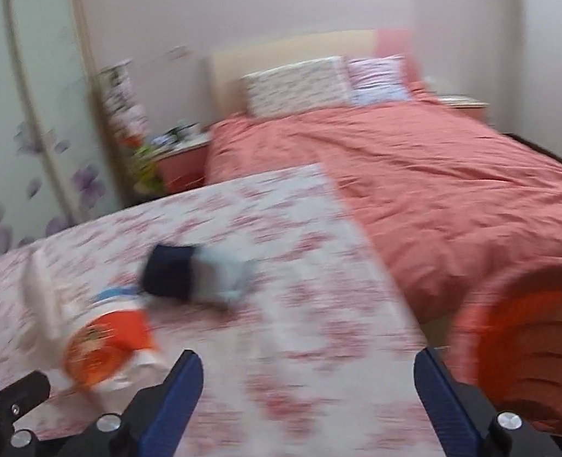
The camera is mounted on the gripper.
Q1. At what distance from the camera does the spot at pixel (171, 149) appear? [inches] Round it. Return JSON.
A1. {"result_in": 84}

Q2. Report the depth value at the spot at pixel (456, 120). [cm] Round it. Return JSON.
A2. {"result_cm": 159}

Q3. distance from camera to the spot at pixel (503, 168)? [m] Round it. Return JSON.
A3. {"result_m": 1.00}

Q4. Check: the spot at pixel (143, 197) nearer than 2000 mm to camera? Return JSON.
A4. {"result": false}

